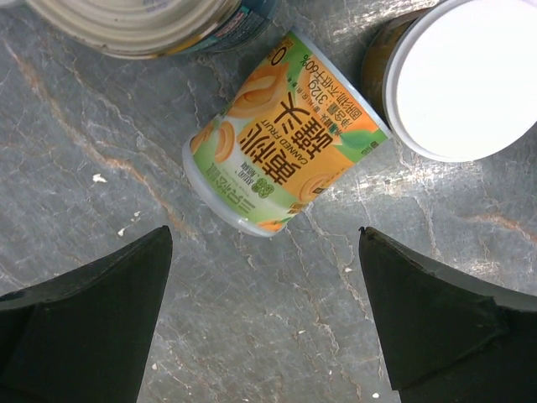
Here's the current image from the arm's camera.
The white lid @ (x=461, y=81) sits 0.103 m from the gripper's fingertips.
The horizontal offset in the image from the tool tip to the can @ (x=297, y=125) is 0.015 m right.
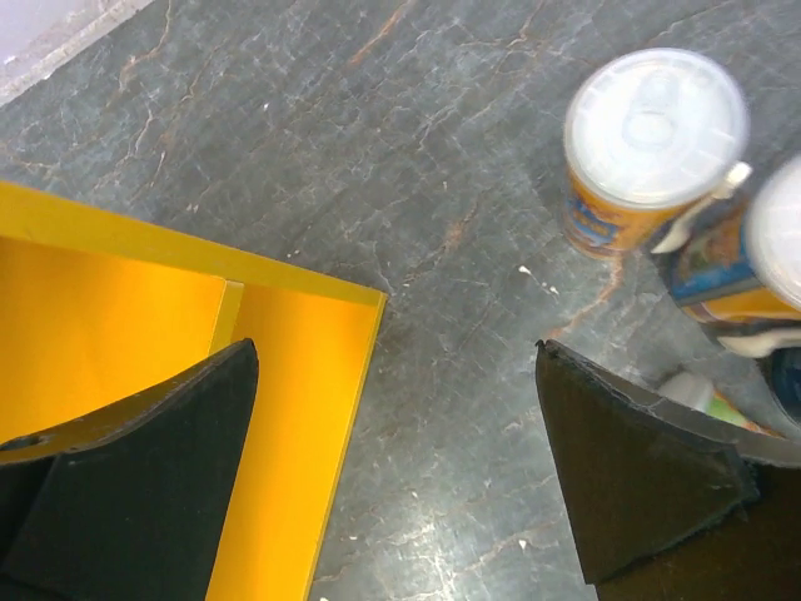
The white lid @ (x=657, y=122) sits 0.144 m from the gripper's fingertips.
